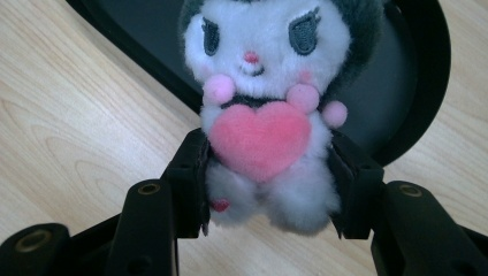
1. If the robot picked up the pink heart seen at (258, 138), which way would it have to carry it in the image to reach the small plush toy, down or up?
up
2. Is the pink heart more than 4 cm wide from edge to edge? Yes or no?
no
